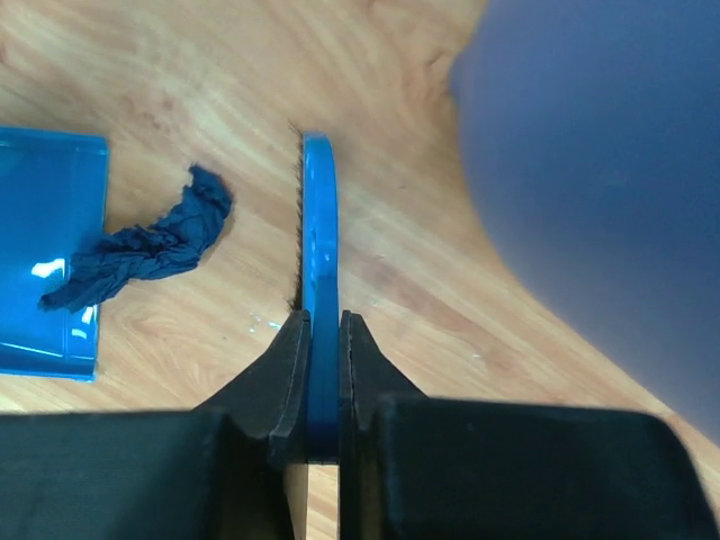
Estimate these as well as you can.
How far away from the viewer does the spot at pixel <57, 195> sit (cm)?
22.7 cm
The spot at pixel <260, 378> or the spot at pixel <19, 351>: which one is nearer the camera?
the spot at pixel <260, 378>
How far away from the viewer does the spot at pixel <297, 88> sit (cm)?
23.2 cm
What depth would a depth sensor at the camera report for the spot at pixel <140, 291> (cm)?
24.6 cm
If you stretched a string from the spot at pixel <191, 338> straight to the spot at pixel <140, 291>, how long would it be (cm)?
3.7 cm
Camera-to-spot at pixel <191, 338> range (cm)?
25.7 cm
